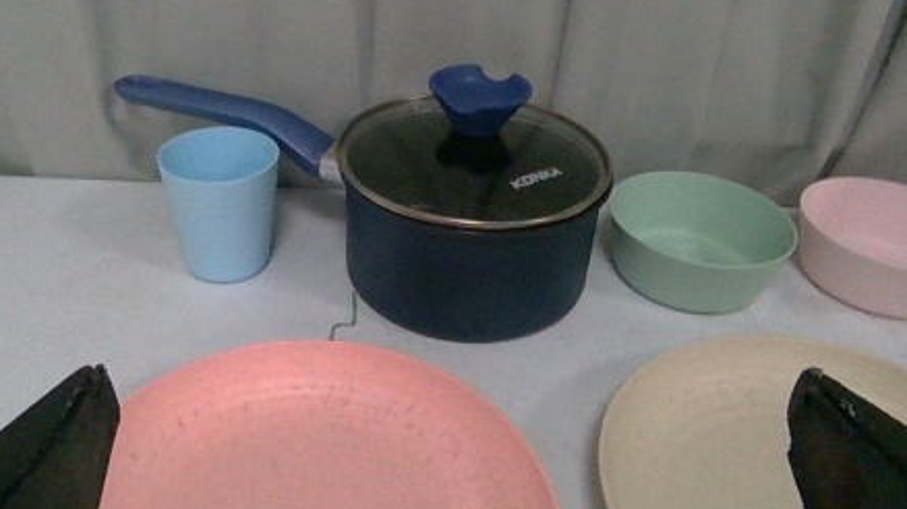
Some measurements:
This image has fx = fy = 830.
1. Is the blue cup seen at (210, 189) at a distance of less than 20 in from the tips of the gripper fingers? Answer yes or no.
Yes
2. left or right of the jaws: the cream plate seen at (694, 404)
The cream plate seen at (694, 404)? right.
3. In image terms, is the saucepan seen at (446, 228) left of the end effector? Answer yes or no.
No
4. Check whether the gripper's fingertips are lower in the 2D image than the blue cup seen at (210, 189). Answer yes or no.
Yes.
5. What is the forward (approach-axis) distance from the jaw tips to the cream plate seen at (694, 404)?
25.5 cm forward.
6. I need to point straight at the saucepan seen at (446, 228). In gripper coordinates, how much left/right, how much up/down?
The in-plane displacement from the gripper axis to the saucepan seen at (446, 228) amounts to 4.0 cm right and 17.5 cm down.
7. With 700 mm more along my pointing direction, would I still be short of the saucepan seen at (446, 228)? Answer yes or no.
No
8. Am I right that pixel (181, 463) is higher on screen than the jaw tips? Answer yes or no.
No.
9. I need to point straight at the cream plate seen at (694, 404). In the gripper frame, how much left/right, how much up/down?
Move the gripper 17.4 cm right and 25.1 cm down.
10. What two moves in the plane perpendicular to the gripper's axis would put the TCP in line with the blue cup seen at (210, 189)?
The sideways and vertical offset from the gripper's axis to the blue cup seen at (210, 189) is 9.9 cm left and 17.6 cm down.
